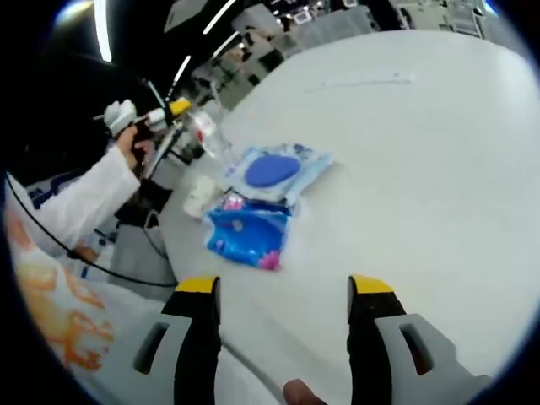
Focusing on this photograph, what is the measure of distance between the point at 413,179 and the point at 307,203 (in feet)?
0.453

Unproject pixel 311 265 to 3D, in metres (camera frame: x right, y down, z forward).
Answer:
(0.036, 0.074, 0.185)

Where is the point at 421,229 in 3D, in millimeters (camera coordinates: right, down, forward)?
(138, 31, 131)

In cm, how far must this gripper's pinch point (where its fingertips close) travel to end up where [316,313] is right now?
7.1

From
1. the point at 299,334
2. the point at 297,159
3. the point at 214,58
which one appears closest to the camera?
the point at 299,334

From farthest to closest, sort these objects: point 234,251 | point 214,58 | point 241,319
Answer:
point 214,58
point 234,251
point 241,319

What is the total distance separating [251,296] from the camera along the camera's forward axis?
0.205 meters

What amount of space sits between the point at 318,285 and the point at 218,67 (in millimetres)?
4698

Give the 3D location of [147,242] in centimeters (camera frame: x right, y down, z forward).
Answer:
(-41.3, 13.9, 43.6)

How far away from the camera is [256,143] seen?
0.413m

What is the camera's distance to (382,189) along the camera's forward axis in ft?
0.586

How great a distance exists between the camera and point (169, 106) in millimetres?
279

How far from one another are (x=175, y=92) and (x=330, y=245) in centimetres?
510.7

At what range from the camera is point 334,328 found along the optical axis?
5.19 inches

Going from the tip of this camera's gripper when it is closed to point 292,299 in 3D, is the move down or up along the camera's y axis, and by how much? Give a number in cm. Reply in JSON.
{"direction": "down", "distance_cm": 5.6}

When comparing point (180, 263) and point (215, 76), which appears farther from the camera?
point (215, 76)

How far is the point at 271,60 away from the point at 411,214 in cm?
360.7

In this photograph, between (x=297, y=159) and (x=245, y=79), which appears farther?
(x=245, y=79)

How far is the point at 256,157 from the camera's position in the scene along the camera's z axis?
343 mm

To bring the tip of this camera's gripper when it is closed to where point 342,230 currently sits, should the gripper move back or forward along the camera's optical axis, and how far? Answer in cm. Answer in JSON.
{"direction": "forward", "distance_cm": 5.8}

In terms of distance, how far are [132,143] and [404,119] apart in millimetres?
488

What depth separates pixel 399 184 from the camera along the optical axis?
0.550 feet

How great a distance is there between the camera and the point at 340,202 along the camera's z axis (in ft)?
0.669

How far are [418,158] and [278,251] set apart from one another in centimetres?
20.7

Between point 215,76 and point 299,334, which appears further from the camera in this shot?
point 215,76

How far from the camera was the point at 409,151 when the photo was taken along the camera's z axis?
17.5 centimetres

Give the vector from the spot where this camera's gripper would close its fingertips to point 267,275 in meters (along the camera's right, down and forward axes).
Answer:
(-0.026, 0.042, 0.082)
